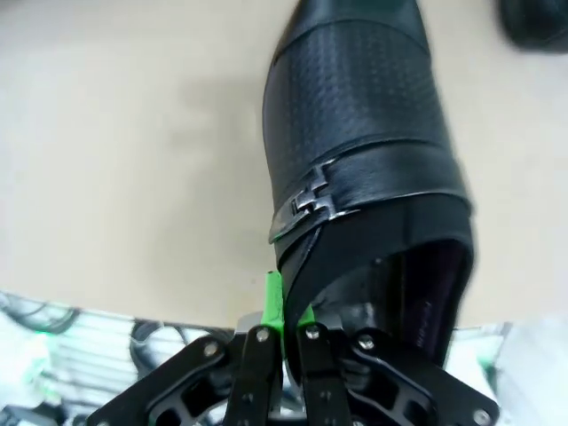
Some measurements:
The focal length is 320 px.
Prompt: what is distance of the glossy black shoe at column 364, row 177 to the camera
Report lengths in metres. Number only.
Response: 0.108

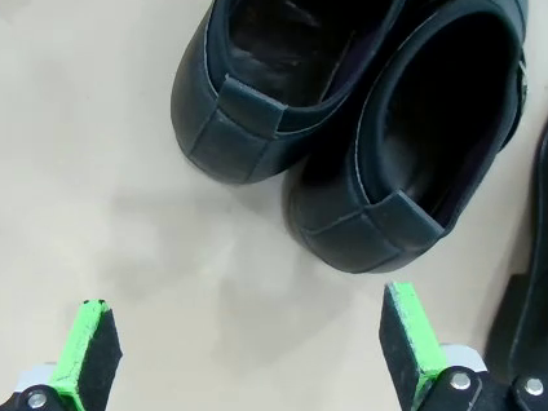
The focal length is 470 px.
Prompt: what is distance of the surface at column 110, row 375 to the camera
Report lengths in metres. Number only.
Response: 0.121

